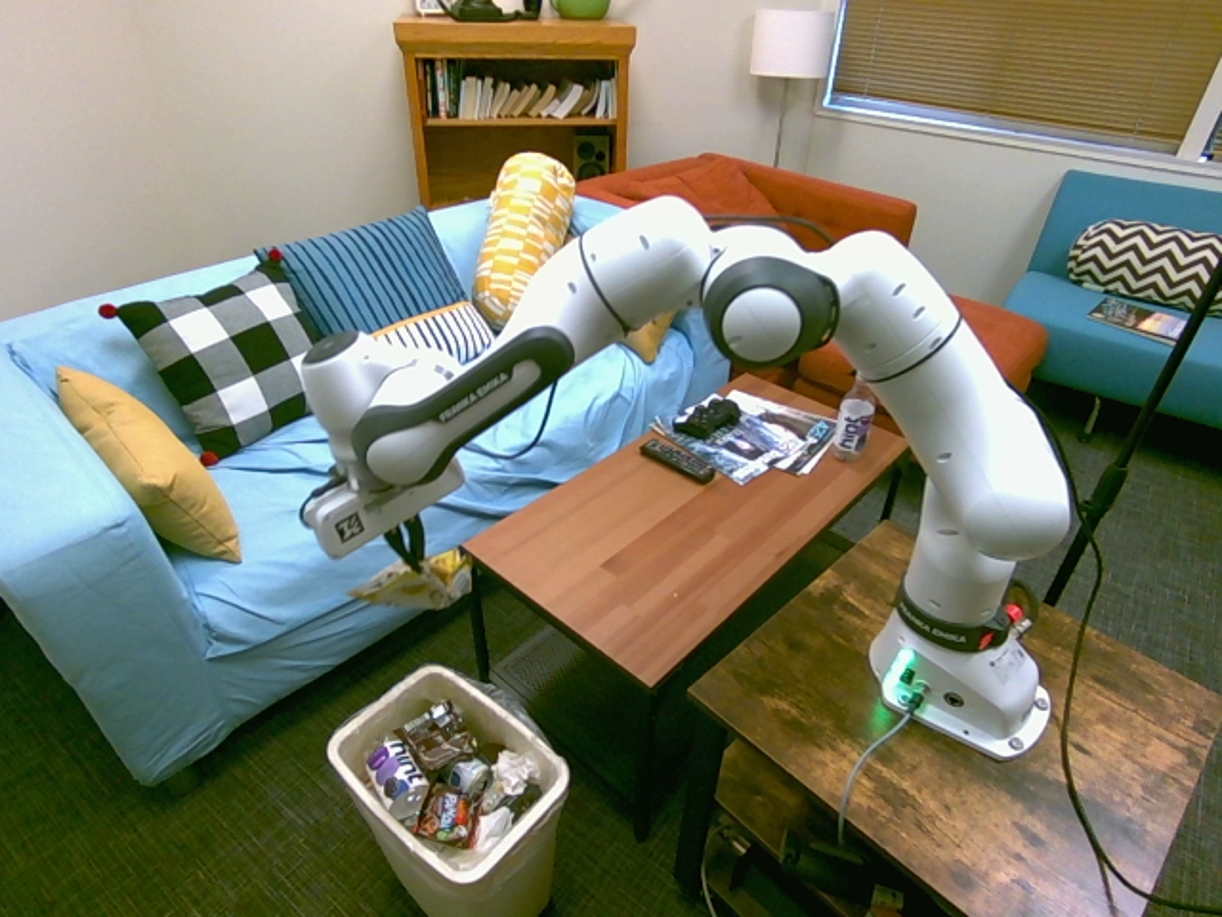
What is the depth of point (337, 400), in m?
0.830
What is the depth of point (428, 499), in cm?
98.7
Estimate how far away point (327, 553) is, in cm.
91.8
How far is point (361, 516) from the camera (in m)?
0.929
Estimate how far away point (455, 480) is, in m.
1.004
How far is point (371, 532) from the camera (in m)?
0.947
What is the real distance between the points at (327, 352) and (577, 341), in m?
0.282
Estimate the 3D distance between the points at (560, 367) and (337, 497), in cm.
34.9
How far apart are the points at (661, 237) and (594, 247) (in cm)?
6.7
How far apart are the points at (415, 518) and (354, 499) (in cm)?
10.1
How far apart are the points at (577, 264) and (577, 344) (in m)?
0.077
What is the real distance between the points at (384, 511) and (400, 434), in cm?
22.3
